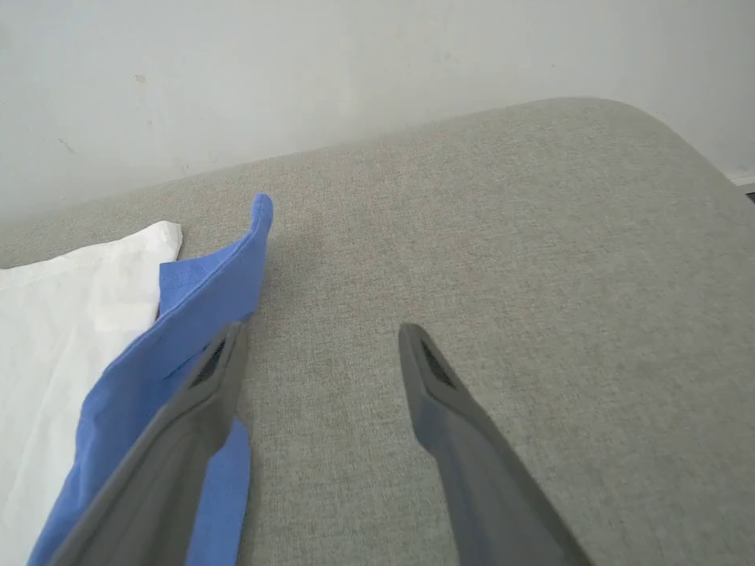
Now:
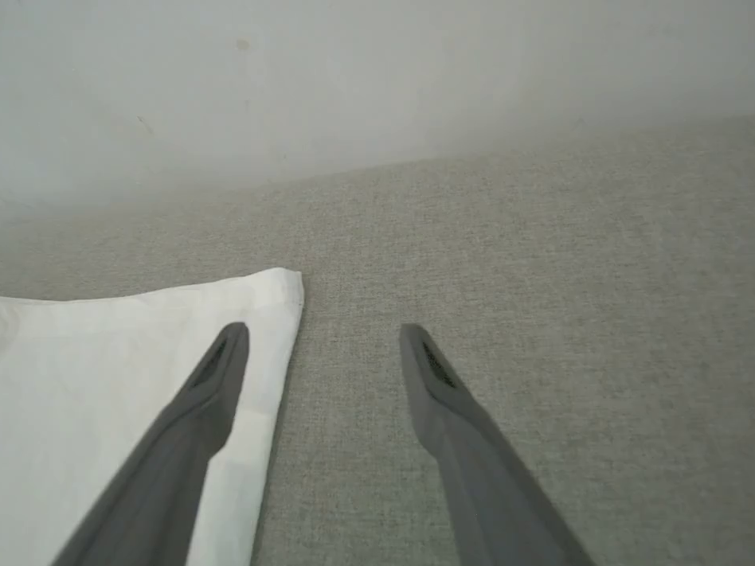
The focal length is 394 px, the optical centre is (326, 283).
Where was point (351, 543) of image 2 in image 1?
hidden
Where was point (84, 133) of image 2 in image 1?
[12, 152]
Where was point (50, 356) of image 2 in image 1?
out of view
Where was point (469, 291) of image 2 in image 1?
[291, 223]
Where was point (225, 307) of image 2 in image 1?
[126, 252]
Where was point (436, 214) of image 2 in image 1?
[278, 183]
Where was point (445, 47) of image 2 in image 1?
[293, 76]
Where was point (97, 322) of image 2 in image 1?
[29, 278]
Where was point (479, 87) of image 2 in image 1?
[325, 105]
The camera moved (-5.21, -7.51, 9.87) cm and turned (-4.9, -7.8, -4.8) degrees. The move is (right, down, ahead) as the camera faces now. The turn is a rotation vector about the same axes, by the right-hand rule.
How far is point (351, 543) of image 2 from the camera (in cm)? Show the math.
In image 1: hidden, so can't triangulate
Estimated depth ≈ 14.3 cm
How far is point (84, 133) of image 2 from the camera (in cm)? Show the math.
In image 1: (12, 152)
Lens distortion: too large to triangulate
Estimated depth ≈ 38.2 cm
